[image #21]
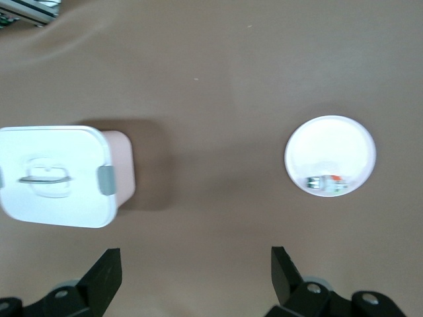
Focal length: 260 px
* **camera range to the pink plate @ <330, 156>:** 57 cm
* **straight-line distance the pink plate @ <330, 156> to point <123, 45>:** 57 cm
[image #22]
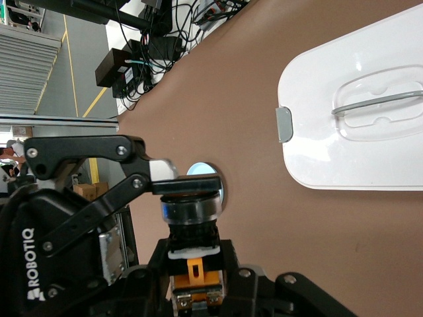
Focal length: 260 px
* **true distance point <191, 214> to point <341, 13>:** 59 cm
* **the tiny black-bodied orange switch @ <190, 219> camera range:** 13 cm
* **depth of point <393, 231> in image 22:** 48 cm
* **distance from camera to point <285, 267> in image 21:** 12 cm
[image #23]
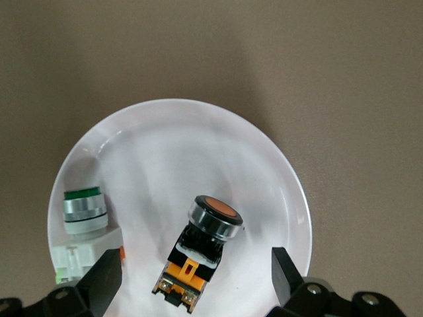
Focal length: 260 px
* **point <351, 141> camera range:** 17 cm
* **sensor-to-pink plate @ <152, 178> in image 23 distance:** 19 cm
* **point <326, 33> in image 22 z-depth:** 55 cm
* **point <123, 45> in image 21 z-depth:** 65 cm
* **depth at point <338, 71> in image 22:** 40 cm
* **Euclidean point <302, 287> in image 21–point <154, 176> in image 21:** 62 cm
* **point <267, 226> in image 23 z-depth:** 18 cm
